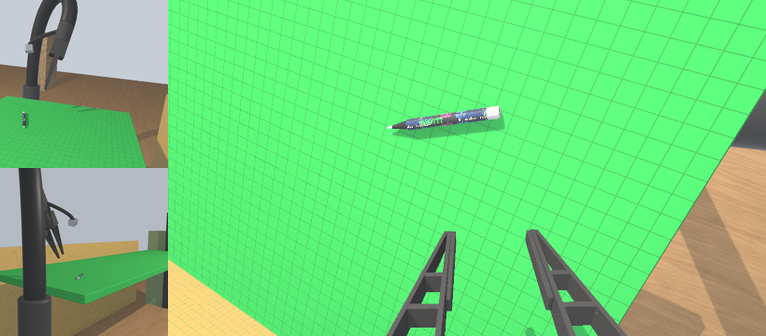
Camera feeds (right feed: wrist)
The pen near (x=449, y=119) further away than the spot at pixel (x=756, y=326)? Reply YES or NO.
NO.

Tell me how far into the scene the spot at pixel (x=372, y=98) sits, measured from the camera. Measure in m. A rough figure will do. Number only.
0.25

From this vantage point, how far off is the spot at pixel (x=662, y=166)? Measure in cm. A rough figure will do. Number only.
19

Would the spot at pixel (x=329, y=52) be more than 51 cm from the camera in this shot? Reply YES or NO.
NO.

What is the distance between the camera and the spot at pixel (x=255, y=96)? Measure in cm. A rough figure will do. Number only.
30

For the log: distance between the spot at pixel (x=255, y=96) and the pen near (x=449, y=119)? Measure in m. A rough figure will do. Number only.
0.25

